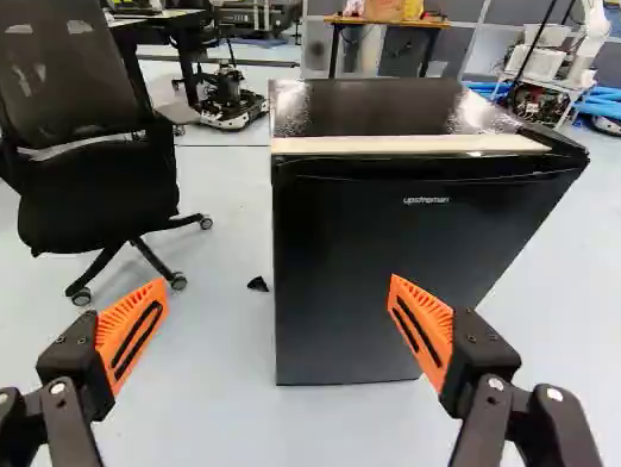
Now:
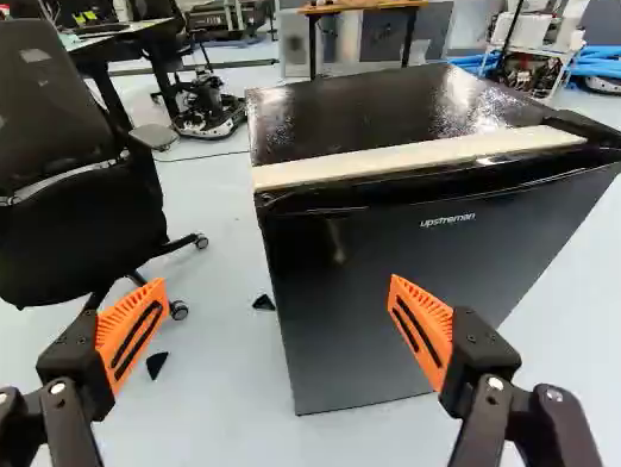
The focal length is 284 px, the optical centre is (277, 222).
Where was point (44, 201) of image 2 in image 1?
[68, 162]
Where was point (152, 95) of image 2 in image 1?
[174, 82]
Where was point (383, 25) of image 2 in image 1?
[404, 42]
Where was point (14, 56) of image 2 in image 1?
[62, 25]
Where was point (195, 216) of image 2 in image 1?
[204, 197]
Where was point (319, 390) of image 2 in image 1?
[301, 361]
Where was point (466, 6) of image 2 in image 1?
[486, 34]
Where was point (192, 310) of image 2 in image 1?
[190, 282]
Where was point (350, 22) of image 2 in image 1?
[373, 35]
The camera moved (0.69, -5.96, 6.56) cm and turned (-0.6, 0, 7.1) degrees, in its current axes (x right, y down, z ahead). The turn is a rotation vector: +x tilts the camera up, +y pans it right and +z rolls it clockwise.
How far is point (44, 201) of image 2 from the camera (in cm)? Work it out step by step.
In image 1: (68, 162)
Lens distortion: small
Without the rotation = (68, 162) rotated by (0.6, 0, -7.1) degrees = (62, 185)
Shift in x = 62 − 44 = 18 px
Pixels from centre = 62 − 277 = -215 px
Depth = (focal length × move right − pixels from centre × move ahead) / shift = (284 × 0.69 − (-215) × 6.56) / 18 = (195.96 − (-1410.4)) / 18 = 1606.36 / 18 = 89.2 cm
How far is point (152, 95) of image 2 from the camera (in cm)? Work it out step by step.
In image 1: (174, 82)
Lens distortion: small
Without the rotation = (174, 82) rotated by (0.6, 0, -7.1) degrees = (157, 92)
Shift in x = 157 − 152 = 5 px, too small to triangulate
Depth ≈ 329.5 cm
